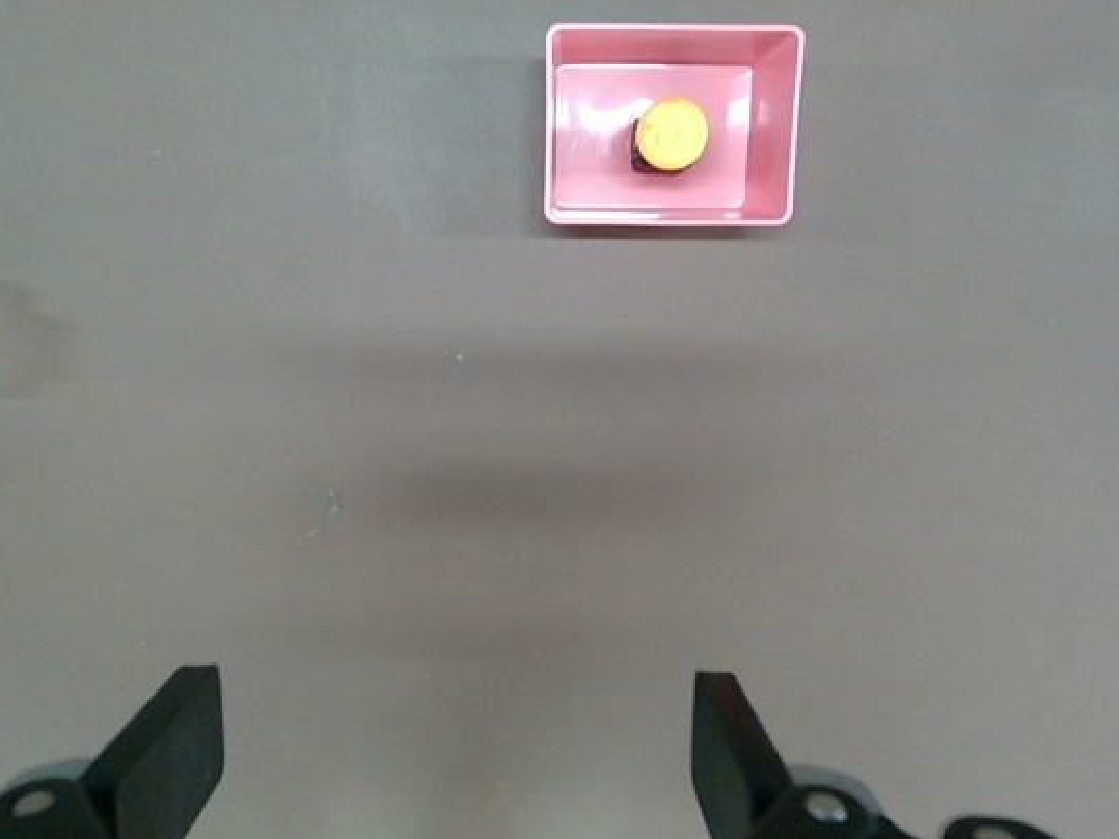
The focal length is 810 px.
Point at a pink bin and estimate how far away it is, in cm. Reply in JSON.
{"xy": [607, 69], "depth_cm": 50.6}
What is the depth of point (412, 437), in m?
0.566
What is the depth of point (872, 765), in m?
0.629
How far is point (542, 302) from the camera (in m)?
0.546
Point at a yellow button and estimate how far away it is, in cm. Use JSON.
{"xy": [671, 131], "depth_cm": 44.5}
